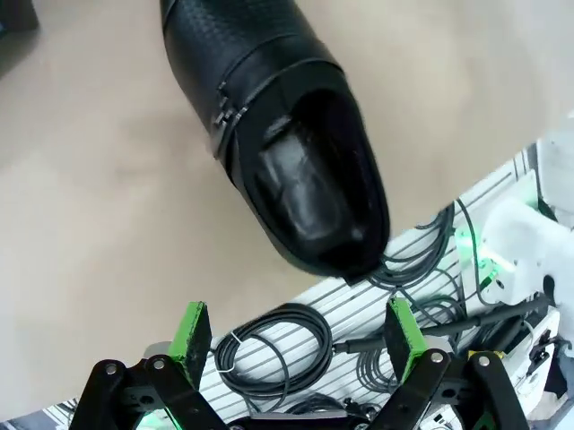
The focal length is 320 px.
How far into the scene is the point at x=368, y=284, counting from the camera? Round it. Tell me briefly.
19 inches.
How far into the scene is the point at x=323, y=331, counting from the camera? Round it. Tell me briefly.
18 inches.
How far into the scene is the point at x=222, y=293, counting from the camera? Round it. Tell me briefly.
10 inches.
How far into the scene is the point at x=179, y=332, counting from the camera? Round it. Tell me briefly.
4 inches.
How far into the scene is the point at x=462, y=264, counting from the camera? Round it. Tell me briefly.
20 inches.
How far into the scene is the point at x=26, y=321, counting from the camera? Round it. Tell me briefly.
9 inches.
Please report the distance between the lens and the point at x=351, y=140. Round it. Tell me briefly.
I'd say 6 inches.
